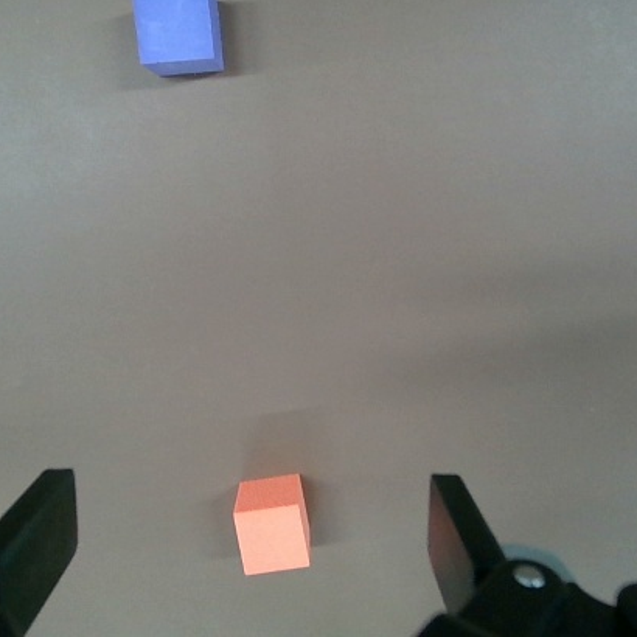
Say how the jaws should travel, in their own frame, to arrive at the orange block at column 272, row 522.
8mm left, 215mm down and 357mm forward
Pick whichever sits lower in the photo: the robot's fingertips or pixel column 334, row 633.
pixel column 334, row 633
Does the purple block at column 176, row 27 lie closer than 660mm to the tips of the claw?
yes
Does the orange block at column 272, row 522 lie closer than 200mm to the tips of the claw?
no
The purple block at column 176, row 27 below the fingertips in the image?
no
